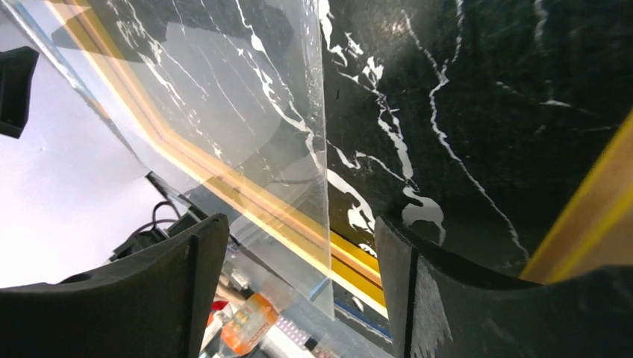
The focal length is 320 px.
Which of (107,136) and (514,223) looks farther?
(107,136)

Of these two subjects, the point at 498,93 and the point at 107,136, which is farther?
the point at 107,136

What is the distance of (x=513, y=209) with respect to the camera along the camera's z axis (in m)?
0.10

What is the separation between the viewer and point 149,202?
817 millimetres

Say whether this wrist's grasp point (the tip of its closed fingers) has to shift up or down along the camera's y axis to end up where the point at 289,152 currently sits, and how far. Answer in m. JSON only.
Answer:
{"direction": "up", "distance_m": 0.033}

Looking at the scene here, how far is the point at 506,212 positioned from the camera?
98 millimetres

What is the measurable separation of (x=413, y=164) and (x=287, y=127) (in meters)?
0.07

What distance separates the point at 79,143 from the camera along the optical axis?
702 mm

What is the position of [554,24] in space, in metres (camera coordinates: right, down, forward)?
(0.044, -0.029, 0.059)

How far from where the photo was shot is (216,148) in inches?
9.99

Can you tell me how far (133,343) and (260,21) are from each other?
10.5 centimetres

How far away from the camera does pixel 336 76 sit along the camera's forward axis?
10.8cm

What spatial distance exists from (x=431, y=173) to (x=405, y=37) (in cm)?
4.6

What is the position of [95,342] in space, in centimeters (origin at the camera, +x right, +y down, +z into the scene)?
(-4.1, 3.0, 5.9)

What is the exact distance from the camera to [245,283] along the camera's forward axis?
1068 mm

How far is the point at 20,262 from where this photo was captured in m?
0.67

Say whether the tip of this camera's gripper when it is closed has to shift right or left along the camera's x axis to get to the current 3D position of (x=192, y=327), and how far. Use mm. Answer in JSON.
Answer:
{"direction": "left", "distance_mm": 32}

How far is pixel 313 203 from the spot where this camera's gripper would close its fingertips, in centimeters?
4.6

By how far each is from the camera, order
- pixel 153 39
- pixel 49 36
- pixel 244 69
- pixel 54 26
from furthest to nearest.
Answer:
pixel 49 36, pixel 54 26, pixel 153 39, pixel 244 69

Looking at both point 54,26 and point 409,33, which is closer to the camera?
point 409,33

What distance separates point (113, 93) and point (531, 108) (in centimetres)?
43.1

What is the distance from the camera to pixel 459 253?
0.13m

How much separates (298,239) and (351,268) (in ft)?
0.14

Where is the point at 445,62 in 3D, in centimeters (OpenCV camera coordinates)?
(3.1, -2.9, 7.9)

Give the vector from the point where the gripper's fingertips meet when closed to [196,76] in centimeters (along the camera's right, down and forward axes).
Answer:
(-6.1, -7.8, 3.5)

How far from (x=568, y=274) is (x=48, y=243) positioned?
901 millimetres

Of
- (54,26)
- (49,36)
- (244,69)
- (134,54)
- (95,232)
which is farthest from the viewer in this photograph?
(95,232)
